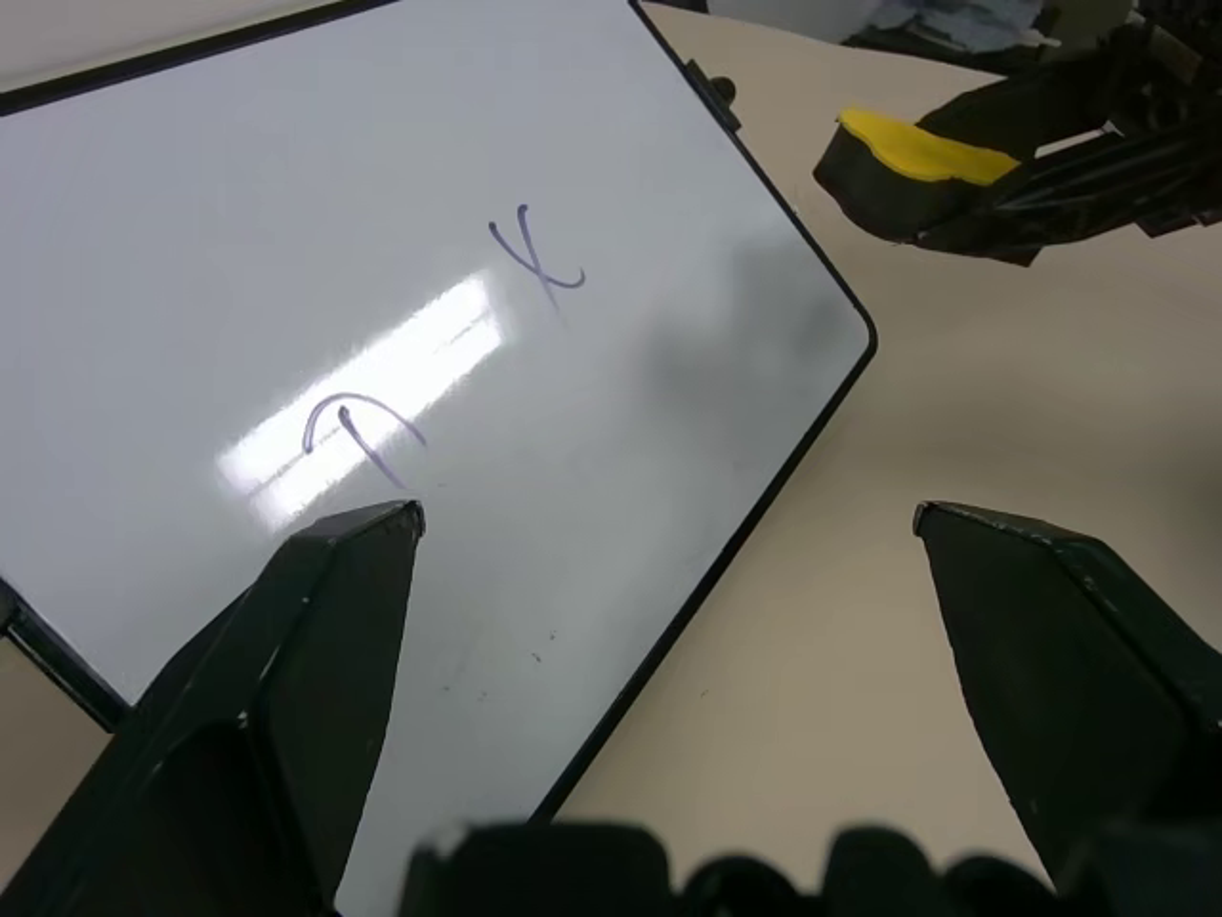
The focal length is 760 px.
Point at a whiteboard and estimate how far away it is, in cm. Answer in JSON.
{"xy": [443, 253], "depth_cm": 21.0}
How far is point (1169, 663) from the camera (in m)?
0.063
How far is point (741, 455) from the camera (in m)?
0.250
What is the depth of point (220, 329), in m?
0.171
